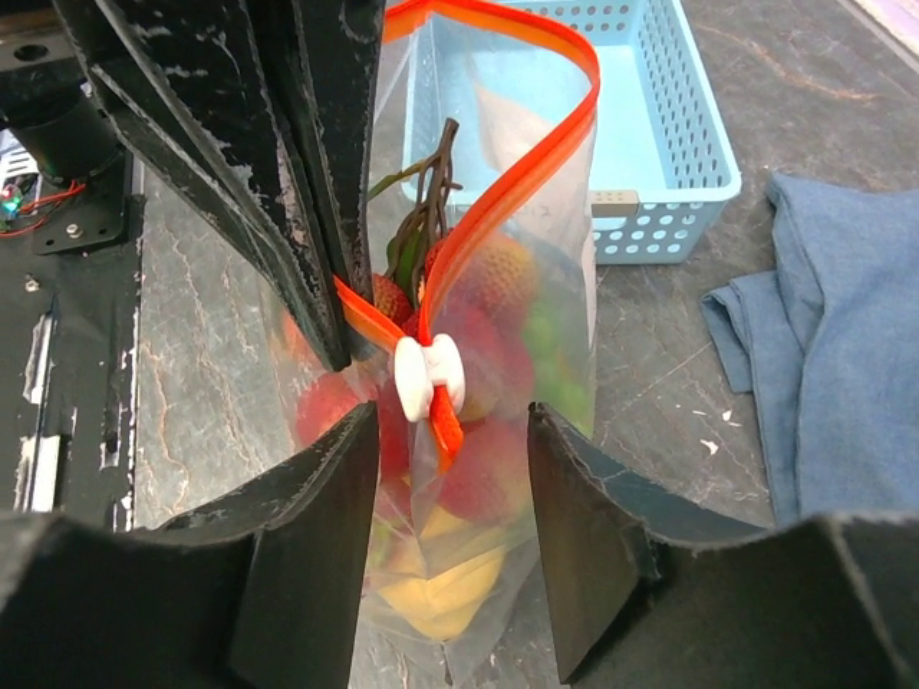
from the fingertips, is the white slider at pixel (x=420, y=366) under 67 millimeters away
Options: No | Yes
Yes
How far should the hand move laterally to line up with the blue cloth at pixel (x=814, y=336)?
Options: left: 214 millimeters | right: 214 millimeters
right: 214 millimeters
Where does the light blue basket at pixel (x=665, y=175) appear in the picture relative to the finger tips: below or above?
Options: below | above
above
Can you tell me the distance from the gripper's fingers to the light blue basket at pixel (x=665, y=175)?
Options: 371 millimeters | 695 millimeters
371 millimeters
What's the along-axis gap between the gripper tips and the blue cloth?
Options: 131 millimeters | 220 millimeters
131 millimeters
